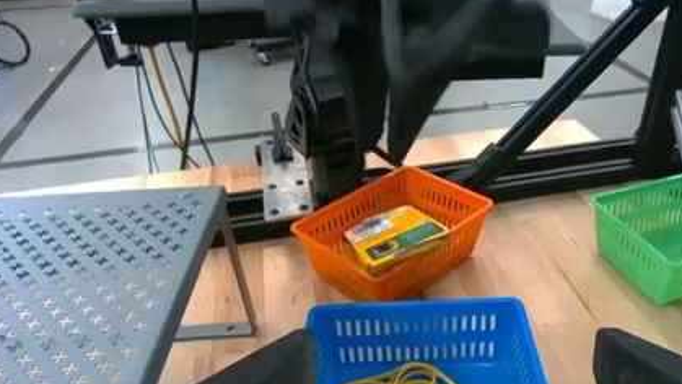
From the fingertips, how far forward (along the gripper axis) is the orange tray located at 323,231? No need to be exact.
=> 36 cm
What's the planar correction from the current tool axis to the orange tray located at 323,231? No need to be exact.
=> 9 cm left, 9 cm down
